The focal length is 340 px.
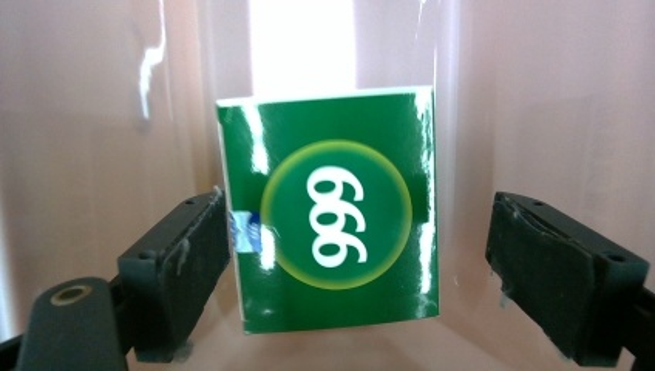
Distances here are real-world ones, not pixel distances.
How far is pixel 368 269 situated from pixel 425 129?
59 millimetres

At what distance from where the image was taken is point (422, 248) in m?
0.134

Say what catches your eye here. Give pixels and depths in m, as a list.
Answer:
- glossy green carton [332, 209]: 0.131 m

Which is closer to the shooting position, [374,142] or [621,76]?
[374,142]

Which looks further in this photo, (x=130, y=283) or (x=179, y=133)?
(x=179, y=133)

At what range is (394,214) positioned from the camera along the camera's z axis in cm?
12.8

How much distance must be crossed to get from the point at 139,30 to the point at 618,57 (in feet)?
0.818

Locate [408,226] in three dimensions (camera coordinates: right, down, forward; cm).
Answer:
(3.2, 1.6, 13.3)

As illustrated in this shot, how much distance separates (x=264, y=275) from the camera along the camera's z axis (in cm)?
11.7

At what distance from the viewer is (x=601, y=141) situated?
18.0 centimetres

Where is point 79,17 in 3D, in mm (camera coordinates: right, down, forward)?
(-126, -85, 169)

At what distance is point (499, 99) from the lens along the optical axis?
0.177 m

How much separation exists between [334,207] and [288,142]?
0.031 m

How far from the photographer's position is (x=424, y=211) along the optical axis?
0.127 metres

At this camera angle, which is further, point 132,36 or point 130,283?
point 132,36

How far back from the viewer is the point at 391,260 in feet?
0.440

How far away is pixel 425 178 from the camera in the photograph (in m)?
0.124

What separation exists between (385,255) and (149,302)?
8.9 centimetres
